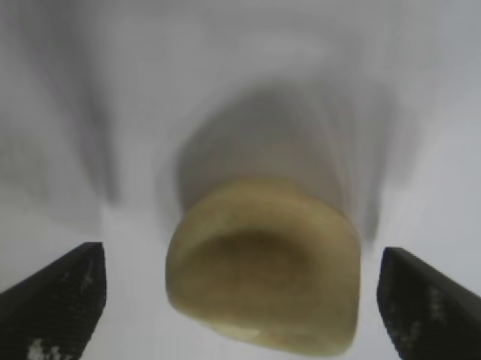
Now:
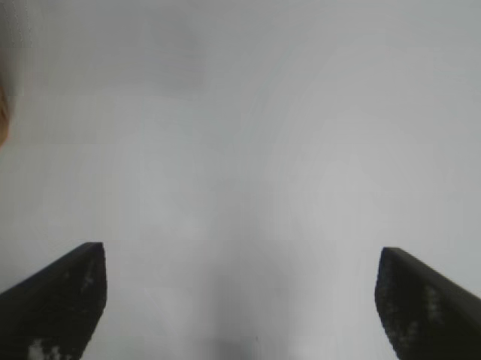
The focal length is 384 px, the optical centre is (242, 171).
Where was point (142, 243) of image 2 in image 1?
out of view
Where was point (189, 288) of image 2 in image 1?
out of view
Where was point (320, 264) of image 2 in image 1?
out of view
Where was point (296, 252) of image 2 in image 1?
out of view
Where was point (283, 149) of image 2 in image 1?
out of view
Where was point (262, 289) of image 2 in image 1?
out of view
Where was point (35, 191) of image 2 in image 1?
out of view
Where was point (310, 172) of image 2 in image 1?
out of view
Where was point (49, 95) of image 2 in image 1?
out of view
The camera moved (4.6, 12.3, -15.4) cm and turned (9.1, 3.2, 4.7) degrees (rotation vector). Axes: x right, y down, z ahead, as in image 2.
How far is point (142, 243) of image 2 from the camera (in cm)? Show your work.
Same point in image 1: out of view, so can't triangulate
Depth ~ 32.1 cm
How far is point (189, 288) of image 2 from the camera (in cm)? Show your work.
Same point in image 1: out of view, so can't triangulate
Depth ~ 33.1 cm
